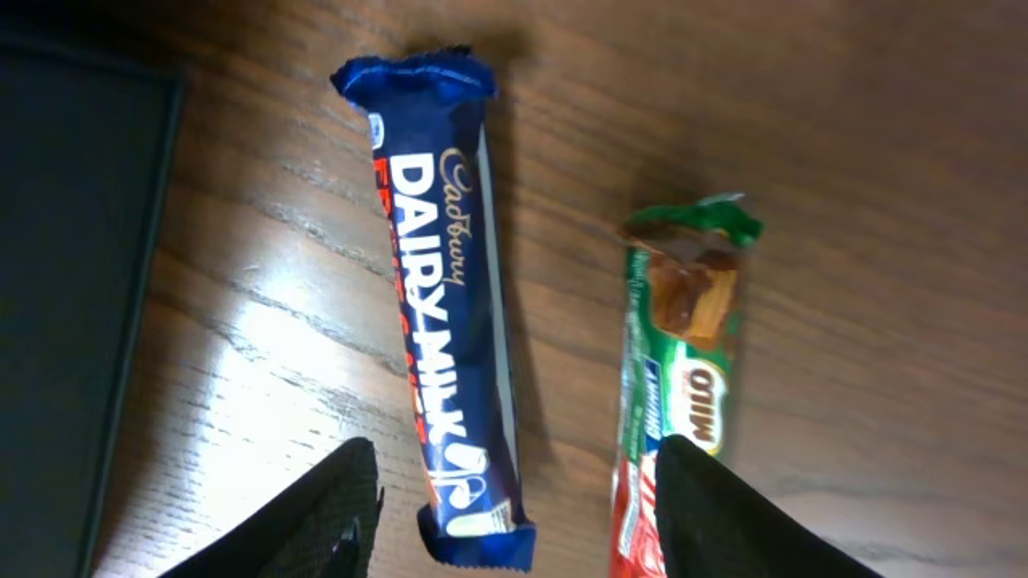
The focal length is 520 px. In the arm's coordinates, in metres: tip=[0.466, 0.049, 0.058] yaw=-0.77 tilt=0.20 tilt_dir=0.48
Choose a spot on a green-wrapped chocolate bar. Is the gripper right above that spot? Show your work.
Green-wrapped chocolate bar: pixel (691, 241)
Spot straight below the gripper: (498, 374)
Error right in the image ≈ 0.049 m
Error up in the image ≈ 0.037 m
Image right, in the arm's axes = (cos(yaw), sin(yaw)) = (cos(-0.77), sin(-0.77)) = (0.718, -0.696)
Image up, in the arm's axes = (-sin(yaw), cos(yaw)) = (0.696, 0.718)
Move = error right × image right + error up × image up = 0.049 × (0.718, -0.696) + 0.037 × (0.696, 0.718) = (0.061, -0.008) m
Goal = tip + move = (0.466, 0.049) + (0.061, -0.008) = (0.527, 0.041) m
Distance to move = √(0.061² + (-0.008)²) = 0.062 m
Lined up (within 0.02 m)? 0.062 ≥ 0.02, so no
